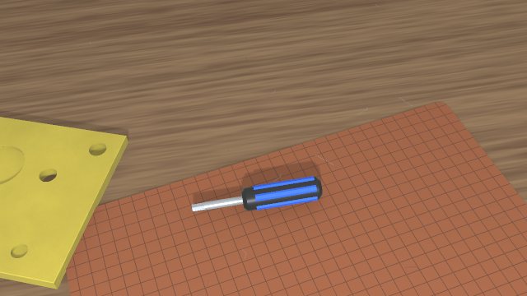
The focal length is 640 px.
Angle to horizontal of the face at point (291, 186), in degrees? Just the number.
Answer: 7
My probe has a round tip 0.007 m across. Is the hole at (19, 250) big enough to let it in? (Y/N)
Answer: Y.
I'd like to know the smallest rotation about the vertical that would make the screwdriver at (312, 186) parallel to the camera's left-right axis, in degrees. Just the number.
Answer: 10
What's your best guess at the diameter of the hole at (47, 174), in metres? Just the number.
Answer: 0.015
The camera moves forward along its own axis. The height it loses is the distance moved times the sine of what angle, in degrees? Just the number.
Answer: 49
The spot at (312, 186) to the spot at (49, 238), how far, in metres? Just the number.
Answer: 0.210
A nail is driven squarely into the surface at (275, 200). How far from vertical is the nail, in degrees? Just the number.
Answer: 67
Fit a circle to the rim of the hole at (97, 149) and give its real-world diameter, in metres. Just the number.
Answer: 0.015
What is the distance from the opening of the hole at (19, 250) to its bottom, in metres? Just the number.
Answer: 0.003
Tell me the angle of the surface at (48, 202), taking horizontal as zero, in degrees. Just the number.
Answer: 0
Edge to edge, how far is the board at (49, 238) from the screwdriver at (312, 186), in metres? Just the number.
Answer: 0.081
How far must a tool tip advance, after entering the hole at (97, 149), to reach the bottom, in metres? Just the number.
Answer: 0.008
